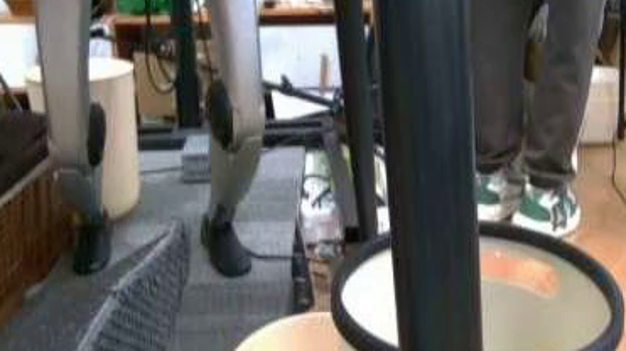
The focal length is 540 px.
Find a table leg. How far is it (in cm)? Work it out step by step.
Pixel: (424, 215)
Endpoints: (390, 216), (476, 211)
Size in the image = √((476 − 390)² + (216 − 211)²) = 86 px
True size ≈ 4.4 cm
Distance = focal length × true size ÷ size in the image = 540 × 4.4 ÷ 86 = 27.6 cm
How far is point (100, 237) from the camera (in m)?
1.191
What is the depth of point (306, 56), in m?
2.254
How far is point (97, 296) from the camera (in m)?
0.091
